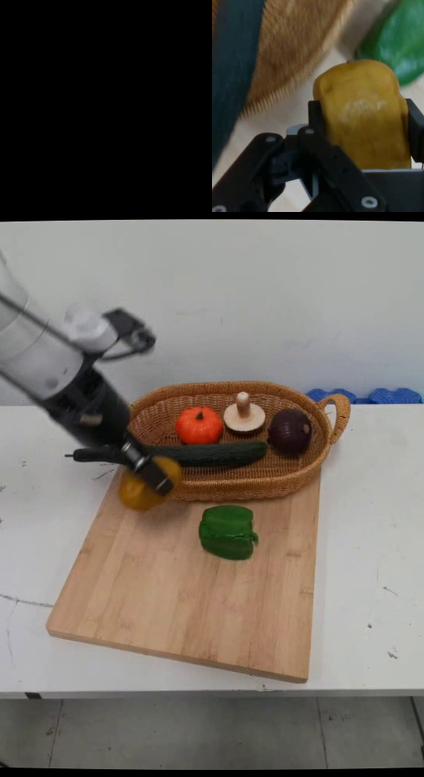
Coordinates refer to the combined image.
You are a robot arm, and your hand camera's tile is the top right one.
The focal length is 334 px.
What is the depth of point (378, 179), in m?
0.113
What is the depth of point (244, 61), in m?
0.220
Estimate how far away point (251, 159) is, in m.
0.126
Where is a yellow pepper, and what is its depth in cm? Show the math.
Position in the image: (365, 112)
Edge pixels: (324, 117), (408, 112)
Size in the image = sqrt((408 - 324)^2 + (117 - 112)^2) = 84 px
Actual size: about 4.3 cm
Depth = focal length * actual size / size in the image = 334 * 4.3 / 84 = 17.1 cm
